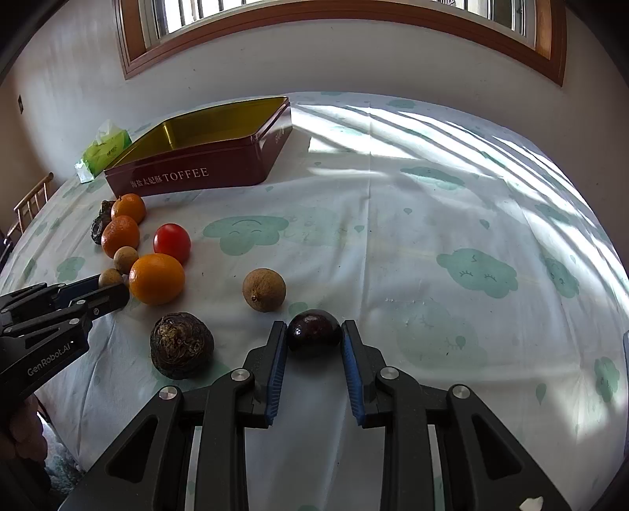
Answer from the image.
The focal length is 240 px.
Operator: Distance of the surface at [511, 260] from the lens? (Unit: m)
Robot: roughly 0.152 m
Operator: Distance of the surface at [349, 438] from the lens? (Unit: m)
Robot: roughly 0.094 m
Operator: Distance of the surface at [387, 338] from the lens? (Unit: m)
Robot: roughly 0.125 m
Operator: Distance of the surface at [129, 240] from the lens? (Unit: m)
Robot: roughly 0.168 m
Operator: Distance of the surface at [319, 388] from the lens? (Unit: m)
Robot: roughly 0.111 m
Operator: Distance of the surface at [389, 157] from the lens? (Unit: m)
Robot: roughly 0.250 m
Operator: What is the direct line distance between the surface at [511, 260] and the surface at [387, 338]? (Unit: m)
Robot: roughly 0.134 m
